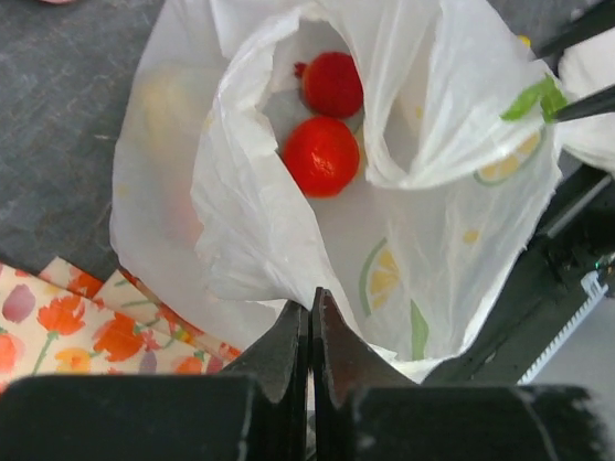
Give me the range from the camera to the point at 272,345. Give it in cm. 9.4
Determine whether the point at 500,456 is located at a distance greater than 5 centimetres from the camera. no
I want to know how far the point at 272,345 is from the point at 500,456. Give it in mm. 68
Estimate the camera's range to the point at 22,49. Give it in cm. 37.9
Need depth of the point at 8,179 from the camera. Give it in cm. 36.0
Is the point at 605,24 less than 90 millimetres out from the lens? no
